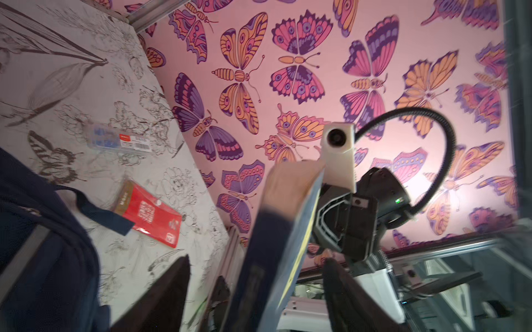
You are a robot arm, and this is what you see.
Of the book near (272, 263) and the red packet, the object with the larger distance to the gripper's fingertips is the red packet.
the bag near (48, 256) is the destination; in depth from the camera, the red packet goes closer
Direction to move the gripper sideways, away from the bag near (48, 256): right.
